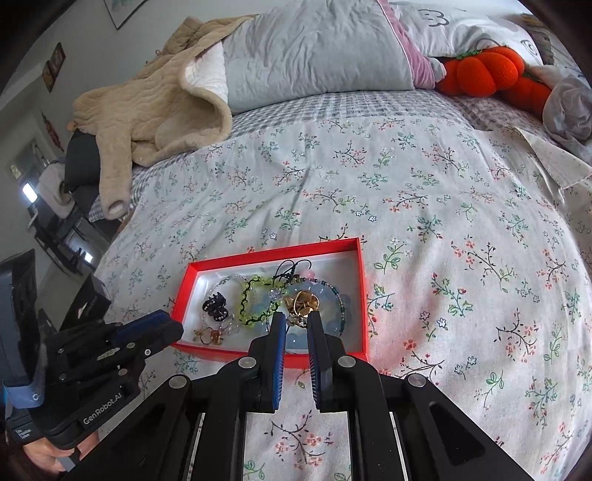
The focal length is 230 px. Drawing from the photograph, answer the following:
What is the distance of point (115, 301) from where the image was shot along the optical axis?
322 millimetres

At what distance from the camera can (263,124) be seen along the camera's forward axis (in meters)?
0.466

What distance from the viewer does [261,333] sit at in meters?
0.174

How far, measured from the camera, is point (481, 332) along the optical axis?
5.74 inches

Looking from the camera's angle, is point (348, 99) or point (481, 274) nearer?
point (481, 274)

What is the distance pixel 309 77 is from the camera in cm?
49.2

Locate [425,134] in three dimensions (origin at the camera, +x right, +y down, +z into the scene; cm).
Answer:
(22.0, -21.6, 30.1)

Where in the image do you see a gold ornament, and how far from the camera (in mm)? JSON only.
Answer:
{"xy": [305, 300], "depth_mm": 168}

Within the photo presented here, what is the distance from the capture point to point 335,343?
0.308 feet

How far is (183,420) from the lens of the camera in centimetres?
5.1

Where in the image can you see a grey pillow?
(315, 48)

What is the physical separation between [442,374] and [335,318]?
0.349 feet

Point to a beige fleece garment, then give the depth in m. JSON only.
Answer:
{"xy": [148, 111], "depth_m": 0.651}

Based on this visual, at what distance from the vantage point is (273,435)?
151mm

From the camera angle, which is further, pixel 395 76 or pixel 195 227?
pixel 395 76

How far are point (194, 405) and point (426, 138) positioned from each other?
432 mm

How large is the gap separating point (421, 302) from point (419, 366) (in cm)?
5.9

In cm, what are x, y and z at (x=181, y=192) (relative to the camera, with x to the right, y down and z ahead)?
(-28.9, -17.1, 50.2)

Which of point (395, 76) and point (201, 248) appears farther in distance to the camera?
point (395, 76)

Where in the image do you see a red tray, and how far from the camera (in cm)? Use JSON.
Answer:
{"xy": [278, 252], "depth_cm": 19.9}

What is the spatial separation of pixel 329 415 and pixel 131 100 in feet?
4.037
